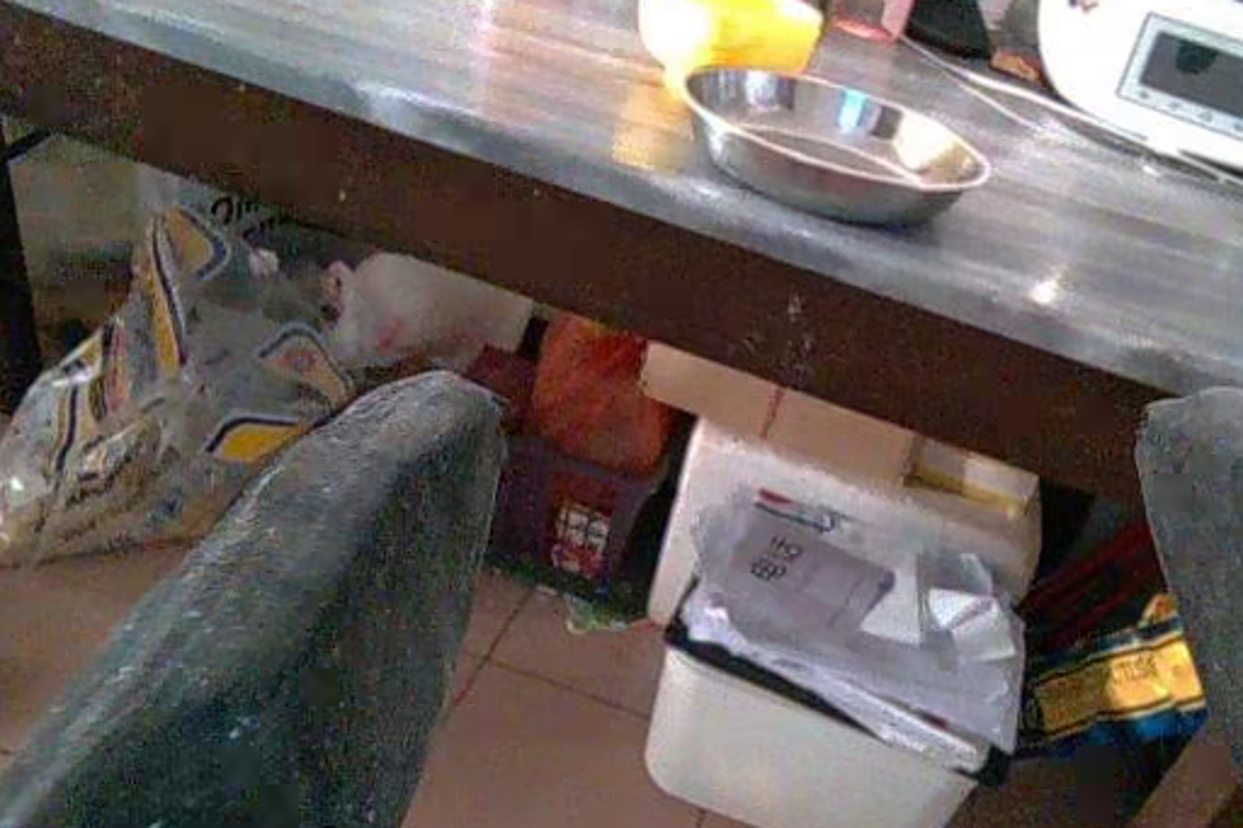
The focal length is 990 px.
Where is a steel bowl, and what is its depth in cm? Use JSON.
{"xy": [901, 159], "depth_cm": 51.5}
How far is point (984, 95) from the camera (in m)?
0.809
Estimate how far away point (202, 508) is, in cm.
107.2
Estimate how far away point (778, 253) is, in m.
0.445
